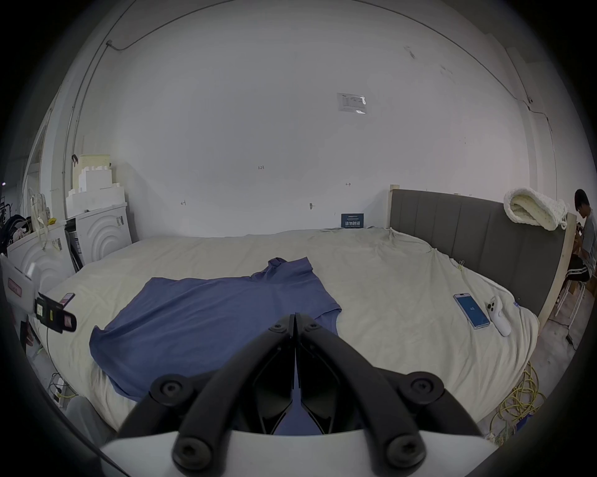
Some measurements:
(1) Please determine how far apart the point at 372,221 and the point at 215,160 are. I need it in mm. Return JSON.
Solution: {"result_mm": 1259}
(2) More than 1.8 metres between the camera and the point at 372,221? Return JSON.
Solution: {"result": false}
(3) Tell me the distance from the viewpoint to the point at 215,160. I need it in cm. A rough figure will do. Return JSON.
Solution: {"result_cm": 111}
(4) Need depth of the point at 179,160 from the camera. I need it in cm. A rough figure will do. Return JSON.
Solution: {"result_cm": 108}
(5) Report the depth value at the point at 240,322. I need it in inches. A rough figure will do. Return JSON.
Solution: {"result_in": 15}
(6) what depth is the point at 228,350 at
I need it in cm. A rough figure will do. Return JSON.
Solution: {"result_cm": 31}
